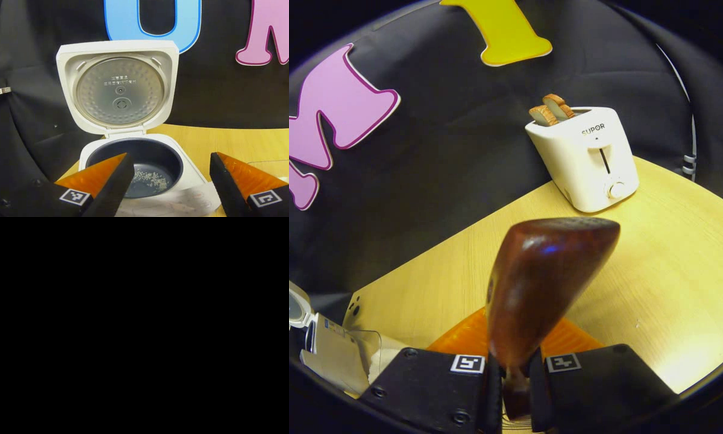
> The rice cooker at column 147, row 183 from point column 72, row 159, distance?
Just about 59.1 centimetres.
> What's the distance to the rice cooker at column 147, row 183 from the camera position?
Depth: 41.3 centimetres.
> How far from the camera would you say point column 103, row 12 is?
44.5 centimetres.
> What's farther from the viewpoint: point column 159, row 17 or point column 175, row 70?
Probably point column 159, row 17.
